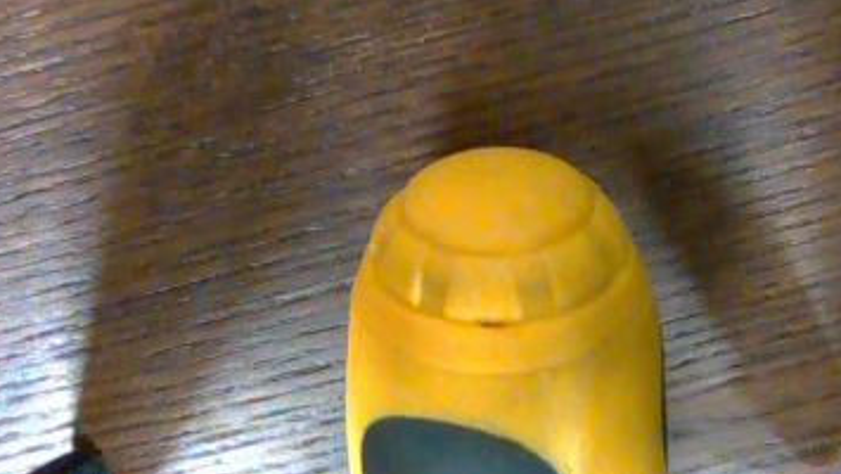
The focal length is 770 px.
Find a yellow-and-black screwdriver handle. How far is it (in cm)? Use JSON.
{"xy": [505, 415], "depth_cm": 5.8}
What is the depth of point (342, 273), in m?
0.086
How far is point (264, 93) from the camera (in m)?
0.077
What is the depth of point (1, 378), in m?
0.090
